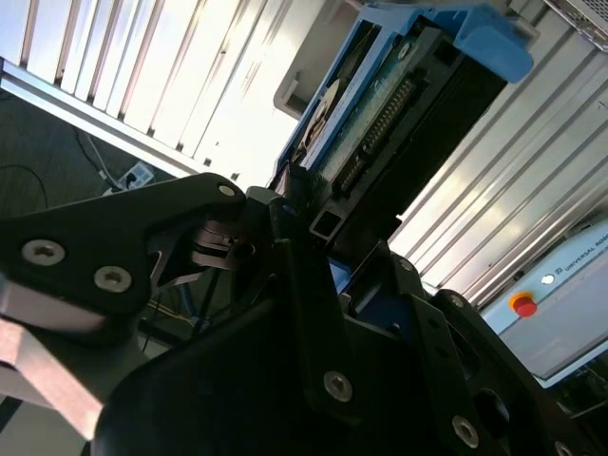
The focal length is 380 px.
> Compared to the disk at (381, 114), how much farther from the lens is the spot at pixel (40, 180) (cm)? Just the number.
134.5
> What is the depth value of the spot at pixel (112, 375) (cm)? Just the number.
6.5
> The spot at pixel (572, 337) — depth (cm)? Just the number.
59.9
